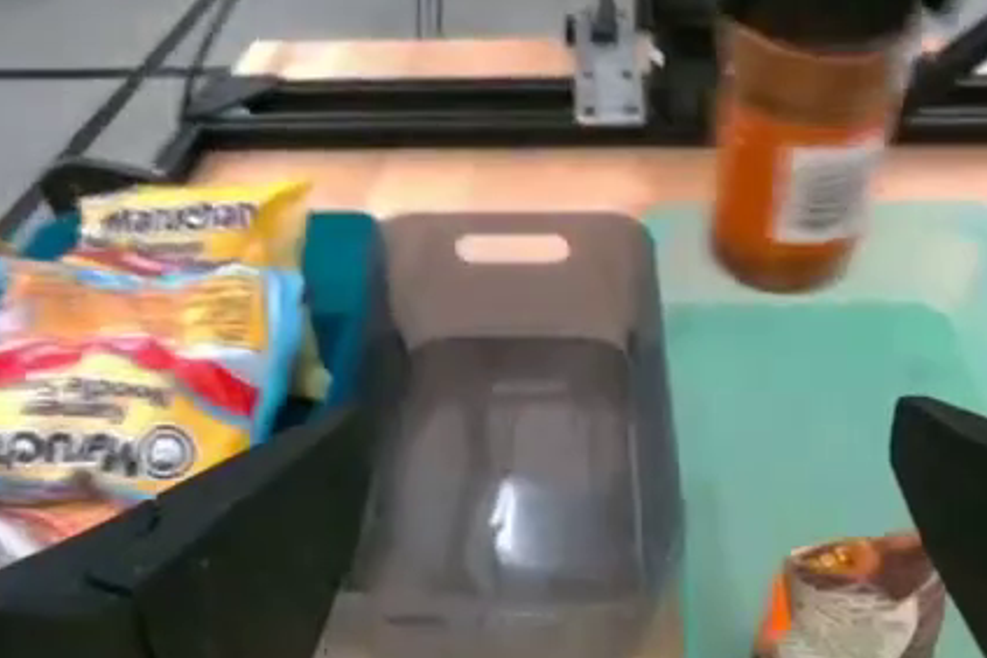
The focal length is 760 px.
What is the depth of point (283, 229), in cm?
37.9
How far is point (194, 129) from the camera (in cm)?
55.3
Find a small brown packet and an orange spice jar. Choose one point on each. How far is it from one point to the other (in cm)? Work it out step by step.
Small brown packet: at (855, 610), depth ≈ 20.8 cm
Orange spice jar: at (806, 143), depth ≈ 17.6 cm
Gap across the image ≈ 12.5 cm
Depth gap = 20.8 − 17.6 = 3.2 cm
Total distance = √(gap across the image² + depth gap²) = √(12.5² + 3.2²) = 12.9 cm
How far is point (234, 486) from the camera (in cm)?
7.8
